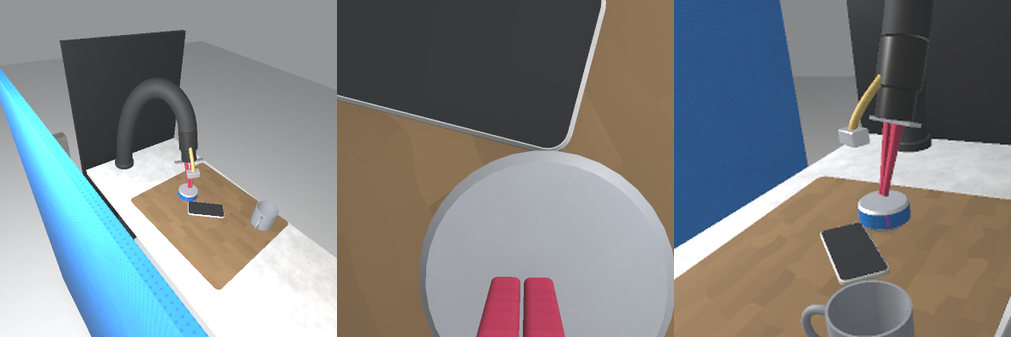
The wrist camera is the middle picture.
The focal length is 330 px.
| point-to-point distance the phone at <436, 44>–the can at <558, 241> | 9.4 centimeters |
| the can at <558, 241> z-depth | 10.3 centimeters |
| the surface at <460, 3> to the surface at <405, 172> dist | 7.5 centimeters |
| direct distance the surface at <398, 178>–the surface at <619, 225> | 9.7 centimeters |
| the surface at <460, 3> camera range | 13.7 centimeters |
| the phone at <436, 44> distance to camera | 13.8 centimeters |
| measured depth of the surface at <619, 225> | 10.0 centimeters |
